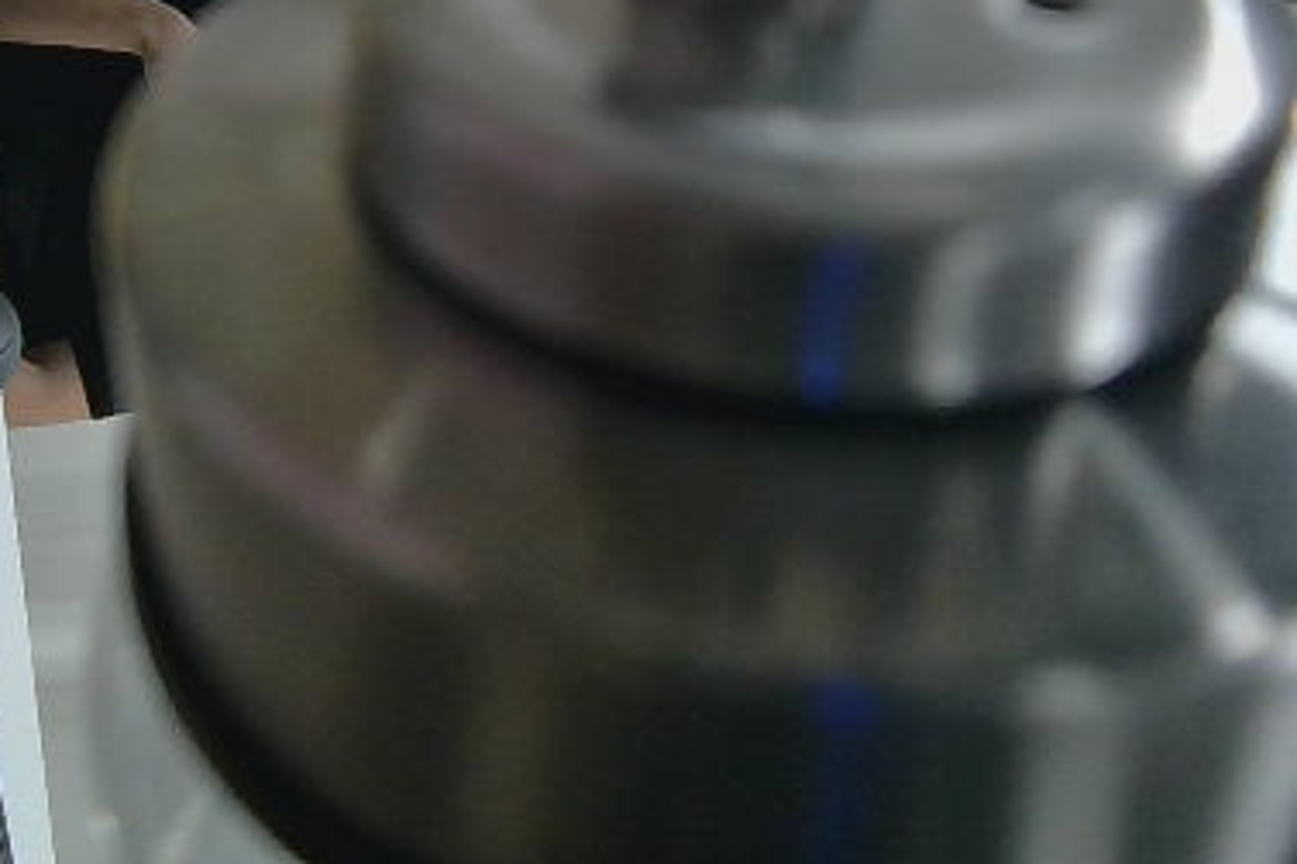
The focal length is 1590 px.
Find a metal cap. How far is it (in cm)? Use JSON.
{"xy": [978, 194], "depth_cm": 17.8}
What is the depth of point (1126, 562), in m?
0.165
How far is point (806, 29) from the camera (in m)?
0.196
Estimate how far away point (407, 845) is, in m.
0.163
